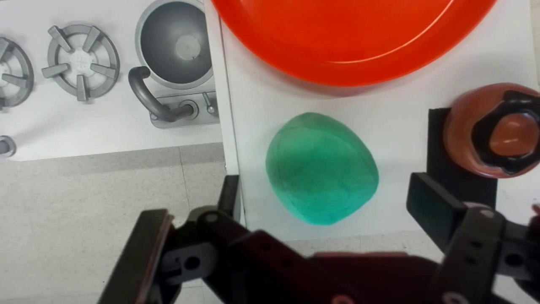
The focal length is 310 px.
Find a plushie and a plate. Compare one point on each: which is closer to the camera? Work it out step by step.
Plushie: pixel (322, 168), depth ~ 16.4 cm
Plate: pixel (354, 42), depth ~ 19.6 cm
Comparison: 16.4 < 19.6
Closer to the camera: plushie
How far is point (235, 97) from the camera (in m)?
0.214
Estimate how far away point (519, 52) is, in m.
0.196
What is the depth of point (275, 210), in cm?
22.7
